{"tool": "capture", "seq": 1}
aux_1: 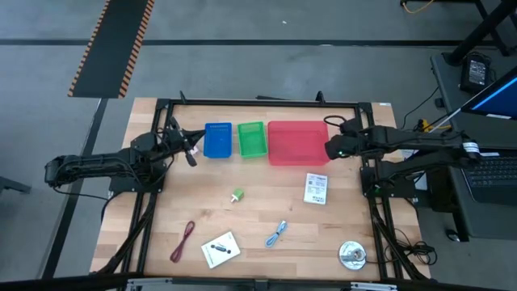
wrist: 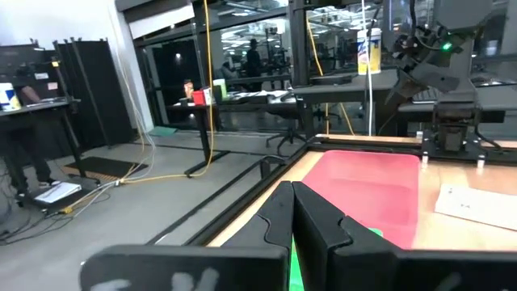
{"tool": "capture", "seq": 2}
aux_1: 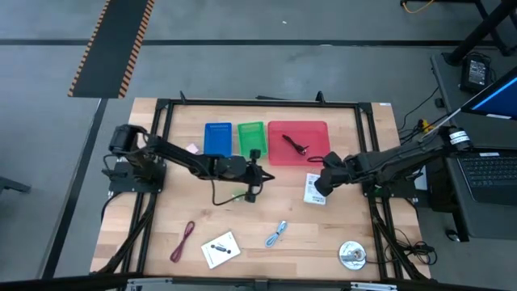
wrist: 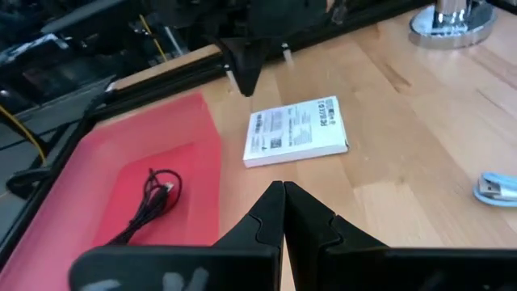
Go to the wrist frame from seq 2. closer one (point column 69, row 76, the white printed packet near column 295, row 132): The white printed packet near column 295, row 132.
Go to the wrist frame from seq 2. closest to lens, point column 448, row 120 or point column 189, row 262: Point column 189, row 262.
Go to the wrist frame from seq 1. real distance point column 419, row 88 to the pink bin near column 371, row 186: 0.22 m.
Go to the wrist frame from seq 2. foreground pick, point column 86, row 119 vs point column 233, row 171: Point column 233, row 171.
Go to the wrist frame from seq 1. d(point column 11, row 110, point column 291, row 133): 2.86 m.
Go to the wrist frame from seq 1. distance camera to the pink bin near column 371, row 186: 0.56 m.
